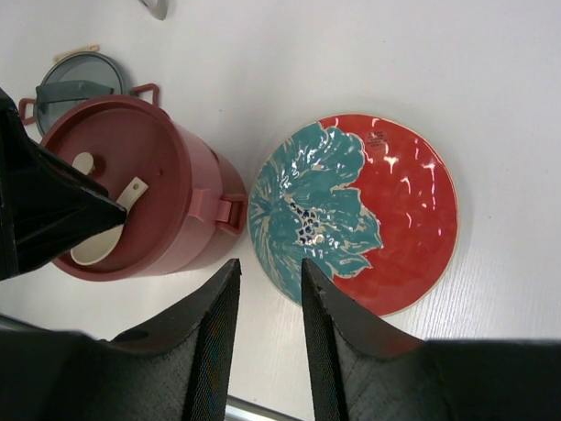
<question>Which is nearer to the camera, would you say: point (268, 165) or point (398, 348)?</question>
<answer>Should be point (398, 348).</answer>
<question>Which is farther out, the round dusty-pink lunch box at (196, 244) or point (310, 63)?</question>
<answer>That would be point (310, 63).</answer>
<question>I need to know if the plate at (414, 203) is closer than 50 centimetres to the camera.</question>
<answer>Yep</answer>
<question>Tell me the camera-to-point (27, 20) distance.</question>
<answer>Around 52.4 centimetres.</answer>
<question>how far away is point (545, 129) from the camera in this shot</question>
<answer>Depth: 36.2 centimetres.</answer>
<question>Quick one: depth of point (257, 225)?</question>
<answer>Approximately 39.1 centimetres.</answer>
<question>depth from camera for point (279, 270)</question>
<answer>Close to 38.3 centimetres.</answer>
